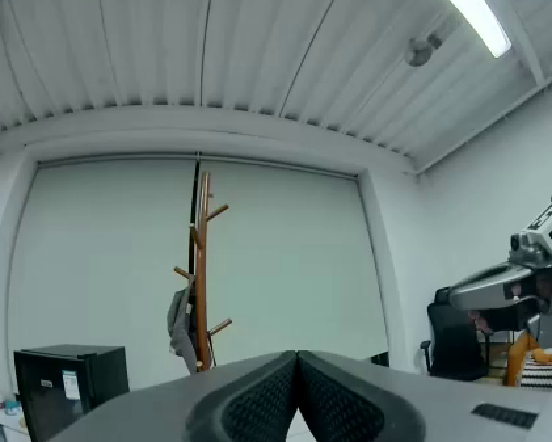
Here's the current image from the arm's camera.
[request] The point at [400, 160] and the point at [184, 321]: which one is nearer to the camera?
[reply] the point at [184, 321]
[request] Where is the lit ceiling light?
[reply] A bright white light is on at the top right of the picture.
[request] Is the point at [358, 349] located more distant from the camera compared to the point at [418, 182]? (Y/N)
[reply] N
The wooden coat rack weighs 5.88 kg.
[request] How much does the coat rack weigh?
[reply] 5.88 kg
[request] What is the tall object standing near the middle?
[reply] It is a wooden coat rack with pegs.
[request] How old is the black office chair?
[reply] I can't tell the chair's age from a photo.
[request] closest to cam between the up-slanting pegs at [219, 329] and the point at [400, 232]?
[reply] the up-slanting pegs at [219, 329]
